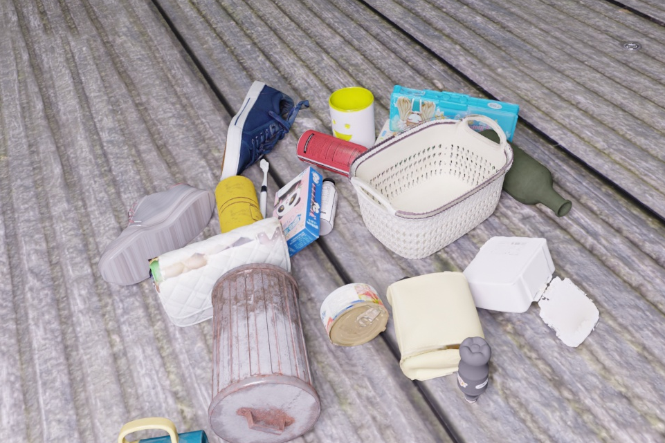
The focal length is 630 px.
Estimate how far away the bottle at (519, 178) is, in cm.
105.3
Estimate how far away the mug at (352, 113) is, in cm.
118.8
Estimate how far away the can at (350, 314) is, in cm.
85.8
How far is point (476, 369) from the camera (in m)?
0.740
